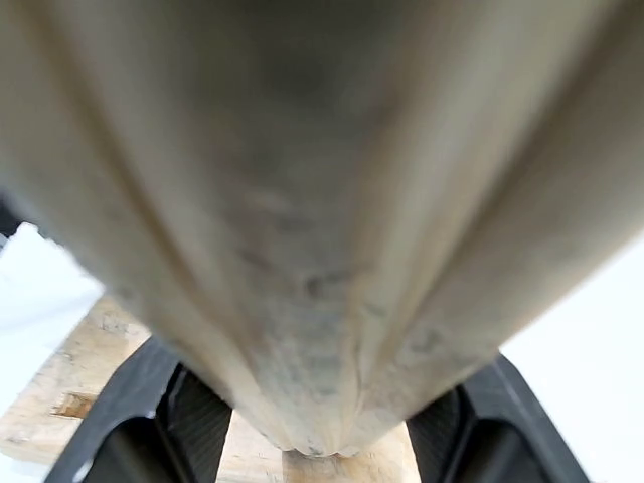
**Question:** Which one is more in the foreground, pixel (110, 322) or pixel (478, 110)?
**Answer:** pixel (478, 110)

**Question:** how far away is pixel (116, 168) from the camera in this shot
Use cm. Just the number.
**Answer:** 4.2

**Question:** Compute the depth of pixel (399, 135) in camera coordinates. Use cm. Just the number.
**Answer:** 3.7

